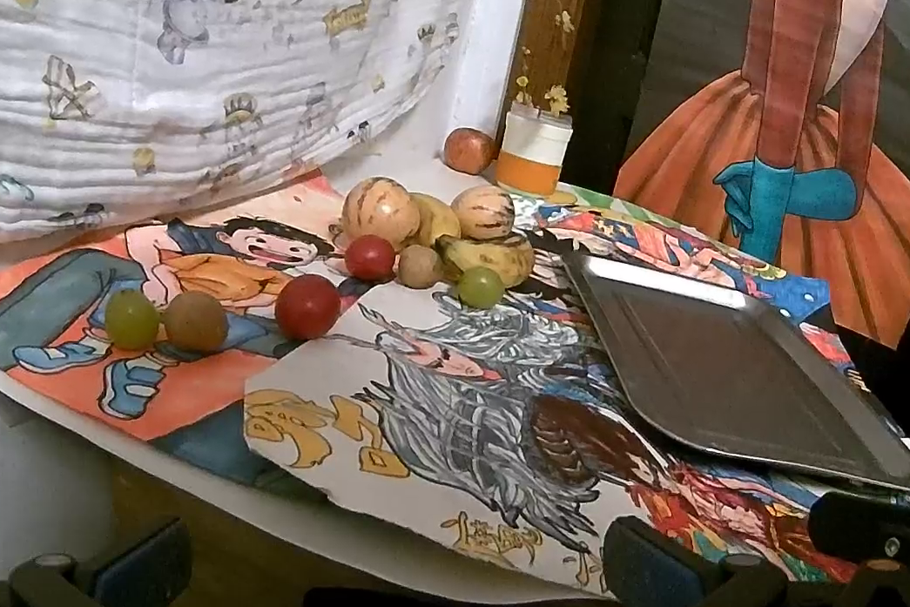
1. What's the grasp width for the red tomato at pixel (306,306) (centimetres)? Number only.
3.0
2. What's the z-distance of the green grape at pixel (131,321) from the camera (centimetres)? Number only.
25.2
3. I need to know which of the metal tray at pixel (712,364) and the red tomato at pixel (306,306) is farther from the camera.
metal tray
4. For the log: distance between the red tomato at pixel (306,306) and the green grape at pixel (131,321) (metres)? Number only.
0.079
